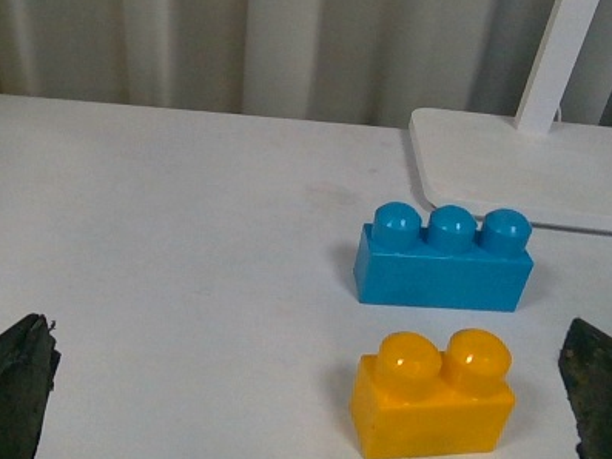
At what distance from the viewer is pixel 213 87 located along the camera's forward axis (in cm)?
64.6

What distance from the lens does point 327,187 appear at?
0.499 meters

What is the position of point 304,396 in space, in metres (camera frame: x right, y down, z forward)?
(-0.001, 0.085, 0.316)

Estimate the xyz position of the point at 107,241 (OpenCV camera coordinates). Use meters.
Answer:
(-0.135, 0.008, 0.408)

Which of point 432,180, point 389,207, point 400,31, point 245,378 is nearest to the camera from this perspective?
point 245,378

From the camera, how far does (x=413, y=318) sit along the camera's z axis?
0.377 metres

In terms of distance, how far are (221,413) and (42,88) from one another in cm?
47.1

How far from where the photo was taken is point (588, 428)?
0.097 m

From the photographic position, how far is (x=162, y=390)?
308mm

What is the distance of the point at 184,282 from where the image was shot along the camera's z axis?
15.02 inches

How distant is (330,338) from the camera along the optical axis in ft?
1.164

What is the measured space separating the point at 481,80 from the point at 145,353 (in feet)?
1.502

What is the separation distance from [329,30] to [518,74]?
0.197m

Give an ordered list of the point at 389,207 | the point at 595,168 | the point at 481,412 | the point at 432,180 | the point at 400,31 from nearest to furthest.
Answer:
1. the point at 481,412
2. the point at 389,207
3. the point at 432,180
4. the point at 595,168
5. the point at 400,31

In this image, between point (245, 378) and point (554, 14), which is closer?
point (245, 378)

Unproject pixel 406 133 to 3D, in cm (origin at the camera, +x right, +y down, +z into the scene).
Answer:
(9.6, -9.4, 61.1)

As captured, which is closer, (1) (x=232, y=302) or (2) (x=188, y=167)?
(1) (x=232, y=302)

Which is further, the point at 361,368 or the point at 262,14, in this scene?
the point at 262,14

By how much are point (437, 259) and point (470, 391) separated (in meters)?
0.105

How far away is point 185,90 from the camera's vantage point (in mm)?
637

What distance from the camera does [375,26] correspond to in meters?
0.619

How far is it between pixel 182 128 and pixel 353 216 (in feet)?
0.664

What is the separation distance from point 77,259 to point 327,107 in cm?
34.9
